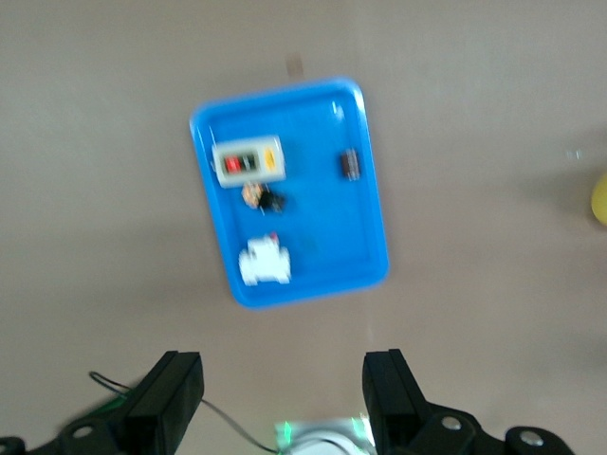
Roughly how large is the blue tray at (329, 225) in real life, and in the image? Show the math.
Real span ~ 33.1 cm
Opposite edges: (272, 91), (313, 296)
Span in pixels = sqrt((313 - 272)**2 + (296 - 91)**2) = 209 px
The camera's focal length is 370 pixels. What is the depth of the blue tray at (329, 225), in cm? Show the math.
Distance = focal length * real span / span in pixels = 370 * 33.1 / 209 = 58.6 cm
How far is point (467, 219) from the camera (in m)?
0.624
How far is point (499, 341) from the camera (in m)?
0.681
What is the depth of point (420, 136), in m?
0.589
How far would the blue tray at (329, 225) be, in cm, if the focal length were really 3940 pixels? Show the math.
Distance = focal length * real span / span in pixels = 3940 * 33.1 / 209 = 624.0 cm
